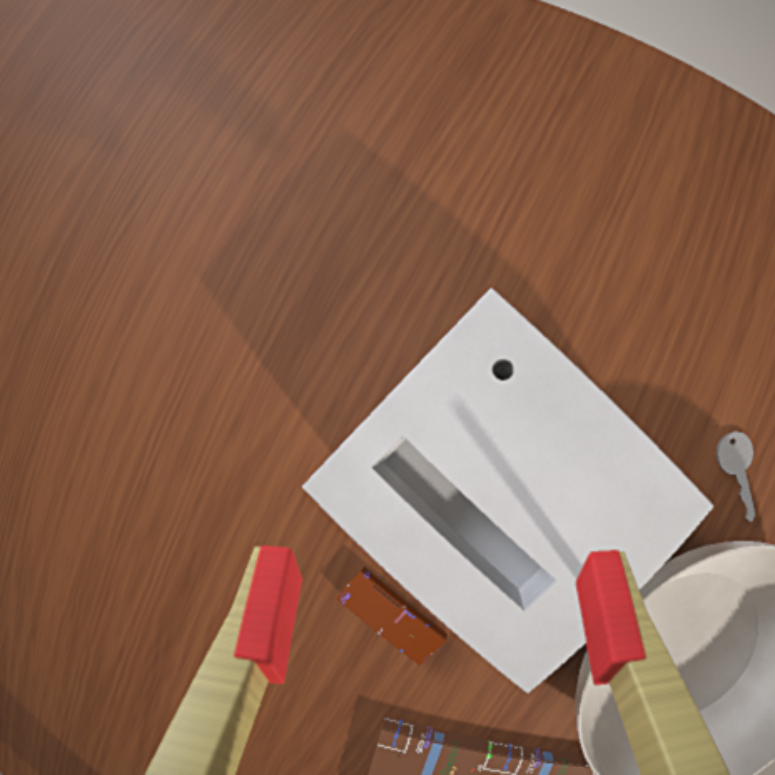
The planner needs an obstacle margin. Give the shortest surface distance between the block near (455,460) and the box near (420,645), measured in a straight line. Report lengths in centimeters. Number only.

2.8

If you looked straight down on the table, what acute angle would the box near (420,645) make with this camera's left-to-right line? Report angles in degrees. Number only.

41

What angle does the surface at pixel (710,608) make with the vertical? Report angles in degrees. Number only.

90

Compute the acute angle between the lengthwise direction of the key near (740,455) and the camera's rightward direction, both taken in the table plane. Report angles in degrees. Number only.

81

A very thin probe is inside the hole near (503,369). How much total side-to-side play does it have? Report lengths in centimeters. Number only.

0.9

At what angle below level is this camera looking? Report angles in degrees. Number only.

80

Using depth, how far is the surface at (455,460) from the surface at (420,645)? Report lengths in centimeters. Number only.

12.9

